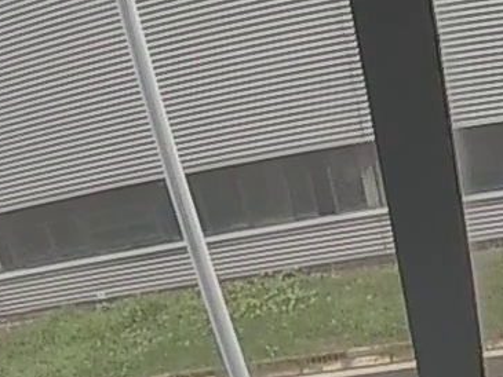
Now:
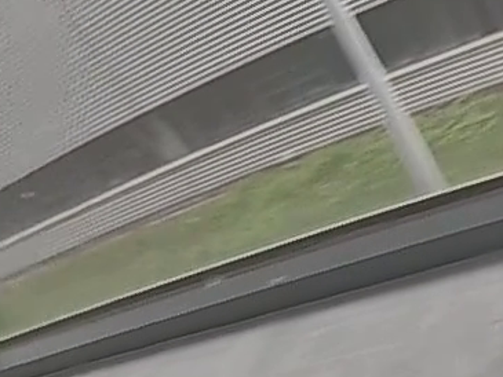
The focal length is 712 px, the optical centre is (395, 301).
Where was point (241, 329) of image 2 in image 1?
out of view
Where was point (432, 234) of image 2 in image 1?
out of view
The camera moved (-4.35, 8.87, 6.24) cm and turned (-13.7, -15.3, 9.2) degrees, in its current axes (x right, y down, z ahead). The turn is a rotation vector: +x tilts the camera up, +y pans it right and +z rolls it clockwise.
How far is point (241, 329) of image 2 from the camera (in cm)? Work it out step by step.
Same point in image 1: out of view, so can't triangulate
Depth by eye: about 105.8 cm
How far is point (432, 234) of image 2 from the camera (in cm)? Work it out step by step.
Same point in image 1: out of view, so can't triangulate
Depth by eye: about 92.4 cm
